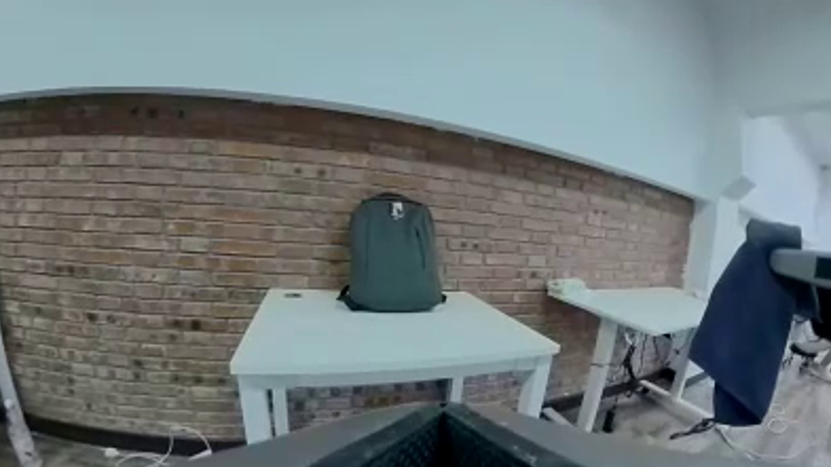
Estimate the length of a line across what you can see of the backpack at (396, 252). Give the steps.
Real span ≈ 26.9 cm
Opposite edges: (352, 252), (434, 252)
Span in the image = 434 - 352 = 82 px
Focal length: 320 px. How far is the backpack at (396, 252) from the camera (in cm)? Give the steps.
Depth = focal length * real span / span in the image = 320 * 26.9 / 82 = 105.0 cm
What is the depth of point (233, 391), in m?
1.089
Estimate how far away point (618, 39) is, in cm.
135.8
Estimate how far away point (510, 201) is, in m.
1.406
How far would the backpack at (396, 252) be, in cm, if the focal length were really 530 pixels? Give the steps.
Depth = focal length * real span / span in the image = 530 * 26.9 / 82 = 173.9 cm
